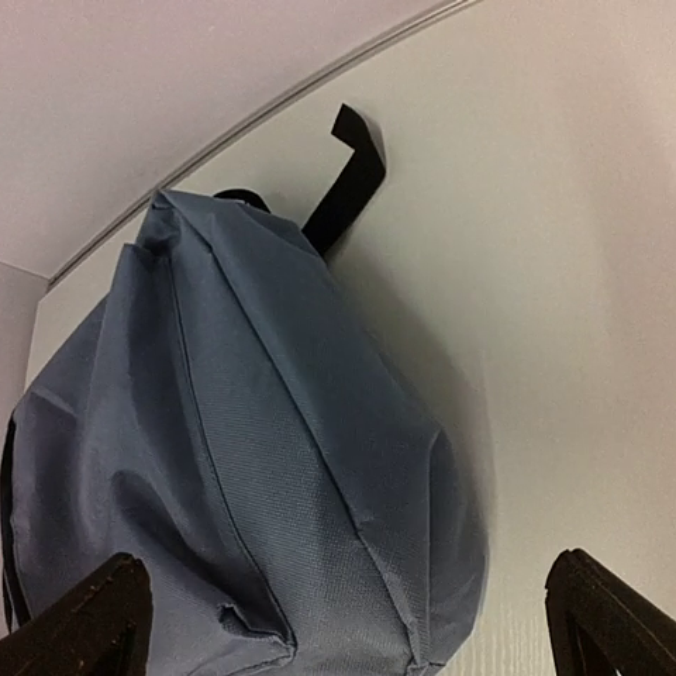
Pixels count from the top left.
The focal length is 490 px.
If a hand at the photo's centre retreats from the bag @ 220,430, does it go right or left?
right
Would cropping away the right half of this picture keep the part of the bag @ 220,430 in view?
yes
